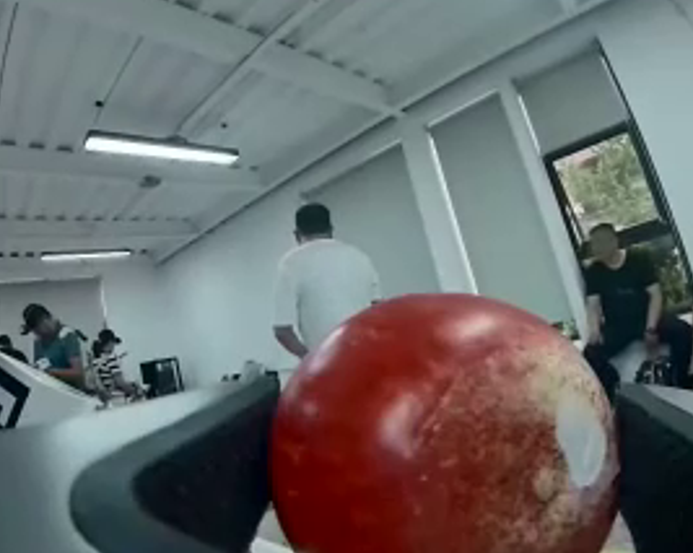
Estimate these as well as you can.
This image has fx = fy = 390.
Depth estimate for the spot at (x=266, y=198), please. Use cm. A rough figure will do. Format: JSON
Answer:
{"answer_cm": 482}
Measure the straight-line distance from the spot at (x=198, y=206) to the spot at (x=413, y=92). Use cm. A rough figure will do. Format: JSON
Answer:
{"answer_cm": 338}
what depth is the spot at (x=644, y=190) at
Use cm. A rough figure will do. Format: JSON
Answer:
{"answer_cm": 218}
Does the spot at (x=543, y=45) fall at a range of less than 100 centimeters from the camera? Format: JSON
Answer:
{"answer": false}
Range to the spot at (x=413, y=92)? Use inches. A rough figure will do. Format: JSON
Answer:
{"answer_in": 116}
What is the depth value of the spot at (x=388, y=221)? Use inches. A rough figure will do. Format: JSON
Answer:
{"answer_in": 145}
